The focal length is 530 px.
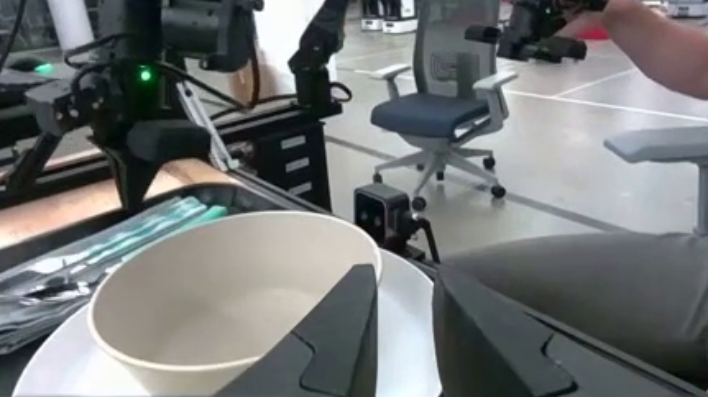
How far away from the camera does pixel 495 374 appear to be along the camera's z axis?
69mm

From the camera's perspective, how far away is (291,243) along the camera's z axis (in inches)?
15.94

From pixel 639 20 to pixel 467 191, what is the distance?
168.1cm

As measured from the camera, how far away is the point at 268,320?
1.247 feet

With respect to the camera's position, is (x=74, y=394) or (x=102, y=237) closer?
(x=74, y=394)

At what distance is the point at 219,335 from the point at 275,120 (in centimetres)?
50.1

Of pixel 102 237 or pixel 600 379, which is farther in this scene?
pixel 102 237

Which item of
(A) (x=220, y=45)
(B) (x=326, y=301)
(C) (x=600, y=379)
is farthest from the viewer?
(A) (x=220, y=45)

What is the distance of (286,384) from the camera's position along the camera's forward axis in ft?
0.199

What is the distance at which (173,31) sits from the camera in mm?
430

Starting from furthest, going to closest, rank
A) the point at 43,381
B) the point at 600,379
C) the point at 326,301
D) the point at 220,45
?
the point at 220,45 → the point at 43,381 → the point at 326,301 → the point at 600,379

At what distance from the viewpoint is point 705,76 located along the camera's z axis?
1.902 ft

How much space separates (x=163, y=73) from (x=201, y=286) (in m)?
0.191

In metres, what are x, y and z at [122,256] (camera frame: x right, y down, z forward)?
(-0.207, 0.052, 0.476)

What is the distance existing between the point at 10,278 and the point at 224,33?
0.919 feet

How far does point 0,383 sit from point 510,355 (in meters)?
0.378

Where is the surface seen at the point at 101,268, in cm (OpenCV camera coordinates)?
(-21.9, 6.0, 45.9)

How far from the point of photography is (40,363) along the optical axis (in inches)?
12.28

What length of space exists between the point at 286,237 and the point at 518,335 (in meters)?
0.339

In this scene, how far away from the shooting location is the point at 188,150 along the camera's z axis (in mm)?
465

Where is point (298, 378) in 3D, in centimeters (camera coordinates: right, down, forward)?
(-0.7, 2.1, 6.2)

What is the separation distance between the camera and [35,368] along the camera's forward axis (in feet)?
1.010

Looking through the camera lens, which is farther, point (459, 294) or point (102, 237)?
point (102, 237)
